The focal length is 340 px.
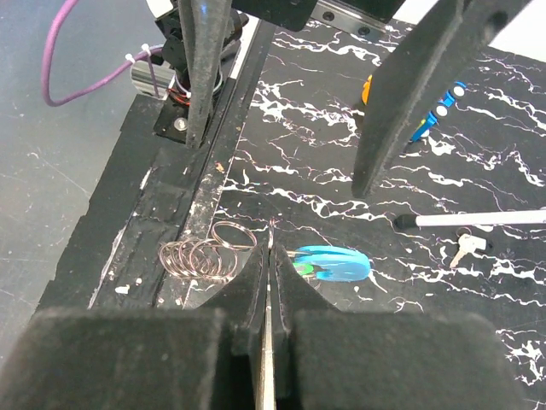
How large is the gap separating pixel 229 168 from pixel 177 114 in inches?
4.17

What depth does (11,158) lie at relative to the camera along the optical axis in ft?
1.39

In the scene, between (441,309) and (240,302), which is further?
(441,309)

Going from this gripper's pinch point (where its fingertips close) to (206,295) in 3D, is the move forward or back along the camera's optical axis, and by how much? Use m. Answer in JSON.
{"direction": "forward", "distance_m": 0.243}

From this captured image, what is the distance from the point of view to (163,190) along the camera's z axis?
43.3cm

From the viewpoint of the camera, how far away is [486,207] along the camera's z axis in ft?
1.55

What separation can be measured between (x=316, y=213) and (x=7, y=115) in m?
0.43

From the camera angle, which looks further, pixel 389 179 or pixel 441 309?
pixel 389 179

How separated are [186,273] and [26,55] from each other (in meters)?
0.40

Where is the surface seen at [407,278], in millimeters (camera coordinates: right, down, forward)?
(171, 89, 426)

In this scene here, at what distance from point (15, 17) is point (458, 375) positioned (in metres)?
0.69

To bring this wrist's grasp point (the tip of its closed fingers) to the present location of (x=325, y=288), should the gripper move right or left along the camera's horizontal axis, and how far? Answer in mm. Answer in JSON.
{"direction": "right", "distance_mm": 65}

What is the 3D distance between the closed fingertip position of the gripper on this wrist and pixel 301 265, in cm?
2.7

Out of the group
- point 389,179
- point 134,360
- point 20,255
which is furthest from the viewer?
point 389,179

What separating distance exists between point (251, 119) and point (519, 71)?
0.48 m

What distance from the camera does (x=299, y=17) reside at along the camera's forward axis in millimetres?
161

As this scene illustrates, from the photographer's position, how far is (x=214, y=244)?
16.34 inches

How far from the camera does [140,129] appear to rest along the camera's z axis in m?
0.46

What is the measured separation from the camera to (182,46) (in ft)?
1.21

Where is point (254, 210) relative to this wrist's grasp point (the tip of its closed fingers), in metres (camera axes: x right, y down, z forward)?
(-0.023, -0.017, 0.285)

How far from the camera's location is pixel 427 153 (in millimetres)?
493

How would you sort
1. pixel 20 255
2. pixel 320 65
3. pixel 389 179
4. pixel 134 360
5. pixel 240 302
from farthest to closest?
pixel 320 65, pixel 389 179, pixel 20 255, pixel 240 302, pixel 134 360

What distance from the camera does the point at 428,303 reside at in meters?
0.42

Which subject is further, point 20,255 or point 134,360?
point 20,255

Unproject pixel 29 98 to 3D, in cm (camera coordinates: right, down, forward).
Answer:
(-33.5, -15.1, 45.4)

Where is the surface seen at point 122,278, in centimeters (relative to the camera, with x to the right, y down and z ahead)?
(-17.8, 8.2, 39.1)

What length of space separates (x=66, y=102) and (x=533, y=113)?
71.9cm
